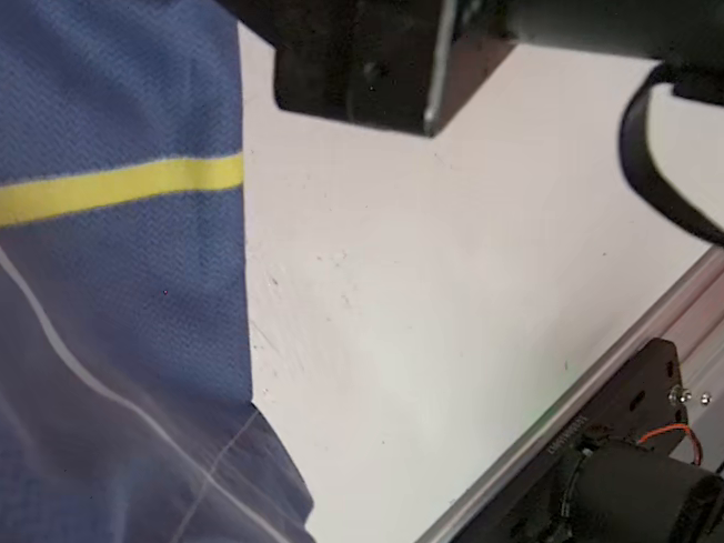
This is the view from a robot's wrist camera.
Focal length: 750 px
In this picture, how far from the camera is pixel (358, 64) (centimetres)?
13.7 cm from the camera.
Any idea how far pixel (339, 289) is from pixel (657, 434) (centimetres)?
26.3 cm or so.
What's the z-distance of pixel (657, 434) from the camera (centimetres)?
I'd estimate 51.6 cm.
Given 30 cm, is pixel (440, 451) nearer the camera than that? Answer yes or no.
no
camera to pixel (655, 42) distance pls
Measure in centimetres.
Somewhere near 14.6 cm.
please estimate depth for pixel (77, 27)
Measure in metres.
Approximately 0.166 m.
